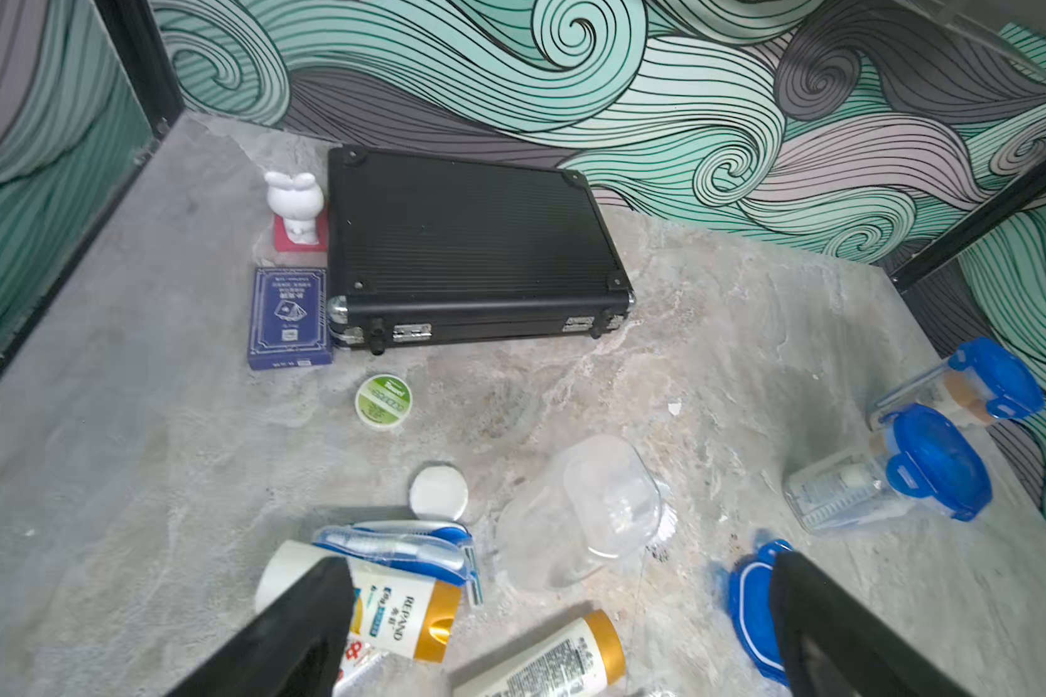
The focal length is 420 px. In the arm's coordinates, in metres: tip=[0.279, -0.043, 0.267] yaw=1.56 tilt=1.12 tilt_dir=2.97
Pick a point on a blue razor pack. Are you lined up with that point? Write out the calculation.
Blue razor pack: pixel (395, 544)
Spot straight below the gripper: (446, 625)
Gap right in the picture ≈ -0.039 m
Gap up in the picture ≈ 0.043 m
Picture right, in the arm's axes = (cos(yaw), sin(yaw)) = (cos(1.56), sin(1.56)) = (0.011, 1.000)
Picture up, in the arm's axes = (-sin(yaw), cos(yaw)) = (-1.000, 0.011)
Move = gap right × picture right + gap up × picture up = -0.039 × (0.011, 1.000) + 0.043 × (-1.000, 0.011) = (-0.043, -0.039) m
Goal = tip + move = (0.279, -0.043) + (-0.043, -0.039) = (0.236, -0.082) m
Distance to move = √((-0.043)² + (-0.039)²) = 0.058 m
Lined up (within 0.02 m)? 0.058 ≥ 0.02, so no
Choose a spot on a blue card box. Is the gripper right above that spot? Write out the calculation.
Blue card box: pixel (289, 318)
Spot straight below the gripper: (446, 625)
Gap right in the picture ≈ -0.162 m
Gap up in the picture ≈ 0.206 m
Picture right, in the arm's axes = (cos(yaw), sin(yaw)) = (cos(1.56), sin(1.56)) = (0.011, 1.000)
Picture up, in the arm's axes = (-sin(yaw), cos(yaw)) = (-1.000, 0.011)
Move = gap right × picture right + gap up × picture up = -0.162 × (0.011, 1.000) + 0.206 × (-1.000, 0.011) = (-0.208, -0.160) m
Goal = tip + move = (0.279, -0.043) + (-0.208, -0.160) = (0.071, -0.203) m
Distance to move = √((-0.208)² + (-0.160)²) = 0.262 m
Lined up (within 0.02 m)? 0.262 ≥ 0.02, so no
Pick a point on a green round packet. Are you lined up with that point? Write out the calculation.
Green round packet: pixel (383, 400)
Spot straight below the gripper: (446, 625)
Gap right in the picture ≈ -0.073 m
Gap up in the picture ≈ 0.153 m
Picture right, in the arm's axes = (cos(yaw), sin(yaw)) = (cos(1.56), sin(1.56)) = (0.011, 1.000)
Picture up, in the arm's axes = (-sin(yaw), cos(yaw)) = (-1.000, 0.011)
Move = gap right × picture right + gap up × picture up = -0.073 × (0.011, 1.000) + 0.153 × (-1.000, 0.011) = (-0.154, -0.071) m
Goal = tip + move = (0.279, -0.043) + (-0.154, -0.071) = (0.125, -0.114) m
Distance to move = √((-0.154)² + (-0.071)²) = 0.170 m
Lined up (within 0.02 m)? 0.170 ≥ 0.02, so no
